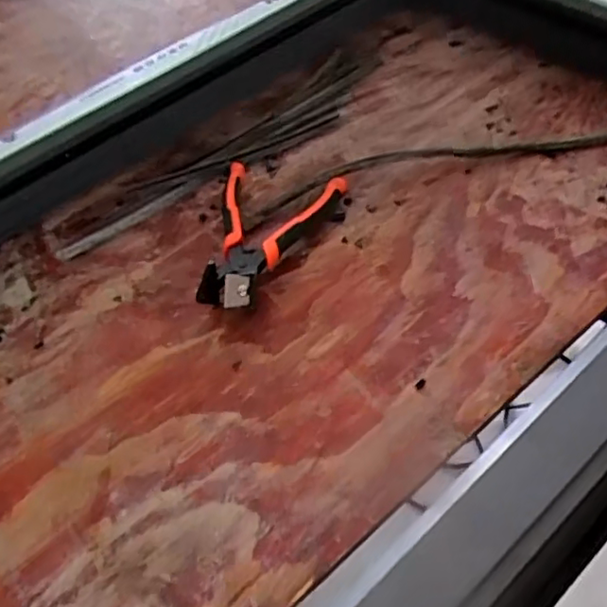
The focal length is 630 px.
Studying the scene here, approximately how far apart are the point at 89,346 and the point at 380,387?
0.725 feet

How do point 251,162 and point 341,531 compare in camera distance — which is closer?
point 341,531

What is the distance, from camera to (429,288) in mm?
489

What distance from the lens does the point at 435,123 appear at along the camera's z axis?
0.62 m

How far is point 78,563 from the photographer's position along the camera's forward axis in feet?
1.23

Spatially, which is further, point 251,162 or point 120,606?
point 251,162

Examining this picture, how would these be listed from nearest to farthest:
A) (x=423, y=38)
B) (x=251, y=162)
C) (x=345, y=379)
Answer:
(x=345, y=379)
(x=251, y=162)
(x=423, y=38)

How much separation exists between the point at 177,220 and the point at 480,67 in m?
0.37

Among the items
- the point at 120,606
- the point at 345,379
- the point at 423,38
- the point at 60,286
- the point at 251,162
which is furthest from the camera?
the point at 423,38

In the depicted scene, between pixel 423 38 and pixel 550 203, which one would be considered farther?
pixel 423 38

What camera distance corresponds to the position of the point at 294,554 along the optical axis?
372 millimetres

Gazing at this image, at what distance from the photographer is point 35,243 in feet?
1.79

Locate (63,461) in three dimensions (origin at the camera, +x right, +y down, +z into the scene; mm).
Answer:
(-161, 106, 419)

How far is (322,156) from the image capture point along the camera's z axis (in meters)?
0.59

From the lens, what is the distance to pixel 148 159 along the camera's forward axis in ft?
1.99

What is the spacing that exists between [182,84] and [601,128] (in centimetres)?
38.7

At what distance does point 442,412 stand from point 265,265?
17.3 cm

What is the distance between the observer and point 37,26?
0.77 m

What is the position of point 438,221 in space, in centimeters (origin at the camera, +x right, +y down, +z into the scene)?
(11.3, -6.9, 53.5)

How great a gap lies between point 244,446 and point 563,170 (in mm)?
373

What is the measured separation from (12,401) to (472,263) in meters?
0.36

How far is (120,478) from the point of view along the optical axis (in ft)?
1.34

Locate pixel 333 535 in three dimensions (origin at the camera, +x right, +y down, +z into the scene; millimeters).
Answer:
(18, 139, 377)
